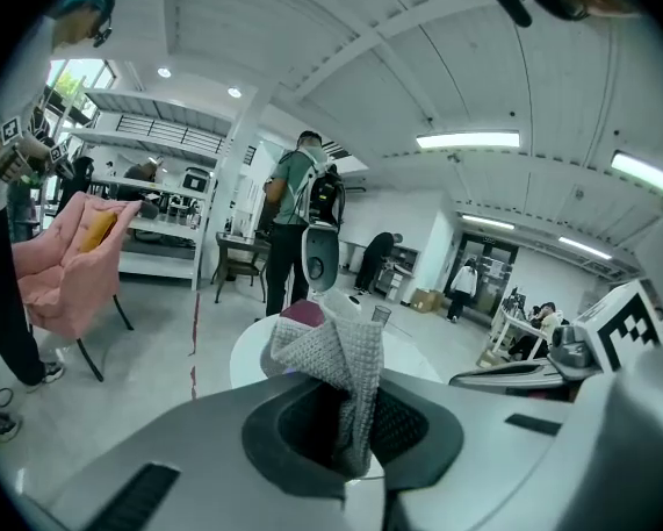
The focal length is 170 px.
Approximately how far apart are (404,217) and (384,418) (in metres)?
4.22

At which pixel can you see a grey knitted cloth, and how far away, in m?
(339, 358), 0.075 m

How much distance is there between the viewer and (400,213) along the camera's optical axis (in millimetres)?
3870

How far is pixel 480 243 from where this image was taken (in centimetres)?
418.2

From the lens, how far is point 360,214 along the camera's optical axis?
459.8cm

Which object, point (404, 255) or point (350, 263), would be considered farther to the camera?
point (350, 263)

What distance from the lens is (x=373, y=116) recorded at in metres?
2.09

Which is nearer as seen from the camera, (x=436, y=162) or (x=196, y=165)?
(x=196, y=165)

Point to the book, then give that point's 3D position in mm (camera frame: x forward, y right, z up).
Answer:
(302, 314), at (440, -76, -125)

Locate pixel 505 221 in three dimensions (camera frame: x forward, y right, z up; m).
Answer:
(2.607, 3.541, 0.988)

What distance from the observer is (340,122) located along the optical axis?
2438 mm

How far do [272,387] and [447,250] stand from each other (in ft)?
16.78

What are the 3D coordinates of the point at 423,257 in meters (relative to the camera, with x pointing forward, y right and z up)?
(3.371, 1.901, 0.189)

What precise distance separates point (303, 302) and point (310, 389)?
0.46 meters

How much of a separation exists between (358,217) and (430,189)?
6.356 feet

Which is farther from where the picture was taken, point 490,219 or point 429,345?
point 490,219

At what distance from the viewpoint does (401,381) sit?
71mm

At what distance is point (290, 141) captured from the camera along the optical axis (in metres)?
4.53

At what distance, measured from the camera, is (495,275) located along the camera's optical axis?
3.77 m
